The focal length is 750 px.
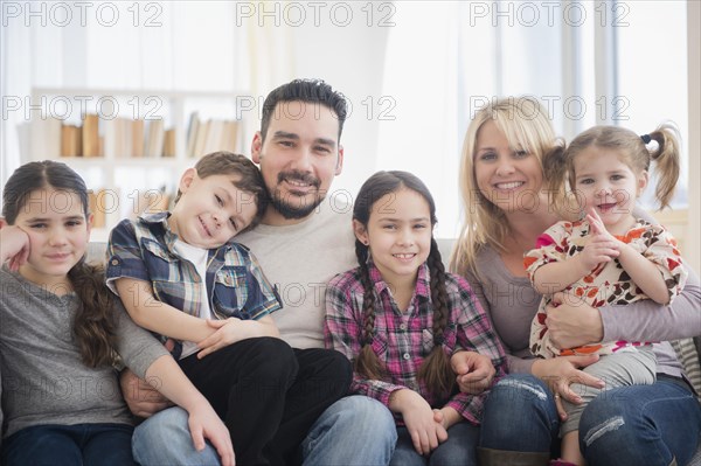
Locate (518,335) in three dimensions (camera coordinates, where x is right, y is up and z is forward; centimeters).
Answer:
(42, -26, 189)

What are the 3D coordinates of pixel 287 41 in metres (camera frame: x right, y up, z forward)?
(-0.41, 1.27, 4.98)

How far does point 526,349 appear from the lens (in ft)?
6.25

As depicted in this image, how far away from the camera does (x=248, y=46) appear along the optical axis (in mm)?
5004

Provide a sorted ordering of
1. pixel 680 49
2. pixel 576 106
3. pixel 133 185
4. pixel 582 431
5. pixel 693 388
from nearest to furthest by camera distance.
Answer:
pixel 582 431 < pixel 693 388 < pixel 680 49 < pixel 576 106 < pixel 133 185

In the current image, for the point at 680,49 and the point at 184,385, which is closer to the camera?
the point at 184,385

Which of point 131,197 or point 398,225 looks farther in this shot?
point 131,197

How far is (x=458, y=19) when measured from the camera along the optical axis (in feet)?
15.4

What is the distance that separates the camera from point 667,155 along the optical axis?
1847mm

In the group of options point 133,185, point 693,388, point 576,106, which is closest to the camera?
point 693,388

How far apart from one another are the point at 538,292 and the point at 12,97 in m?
4.20

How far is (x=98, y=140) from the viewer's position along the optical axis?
14.9ft

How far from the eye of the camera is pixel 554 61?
165 inches

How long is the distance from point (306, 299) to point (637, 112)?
2473 mm

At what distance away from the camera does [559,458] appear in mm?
1559

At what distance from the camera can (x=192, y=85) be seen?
518 cm

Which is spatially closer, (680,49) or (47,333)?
(47,333)

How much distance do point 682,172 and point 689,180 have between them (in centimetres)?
25

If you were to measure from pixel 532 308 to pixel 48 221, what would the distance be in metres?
1.16

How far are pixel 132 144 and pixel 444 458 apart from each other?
3.60 meters

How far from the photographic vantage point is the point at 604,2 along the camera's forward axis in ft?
12.4

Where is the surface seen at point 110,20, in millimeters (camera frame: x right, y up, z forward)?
(-1597, 1415, 5004)

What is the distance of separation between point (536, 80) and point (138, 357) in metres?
3.29
